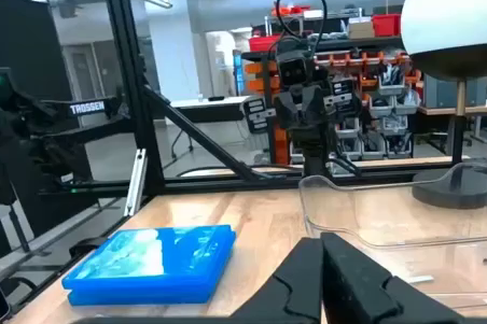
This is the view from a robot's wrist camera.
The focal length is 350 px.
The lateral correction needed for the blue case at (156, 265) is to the left.
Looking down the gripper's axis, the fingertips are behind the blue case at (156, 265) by 27.1 cm.
